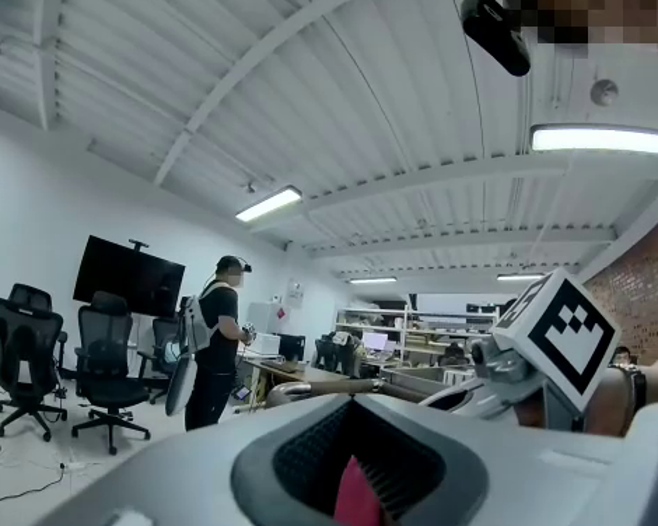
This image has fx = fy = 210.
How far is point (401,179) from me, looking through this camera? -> 2.41 m.
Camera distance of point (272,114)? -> 1.89 m.
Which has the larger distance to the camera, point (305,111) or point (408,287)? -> Point (408,287).
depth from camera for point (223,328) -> 1.31 m.
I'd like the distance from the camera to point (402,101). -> 1.61 m.
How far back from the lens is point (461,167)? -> 2.04 m.
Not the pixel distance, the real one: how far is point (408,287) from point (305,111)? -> 3.96 m.
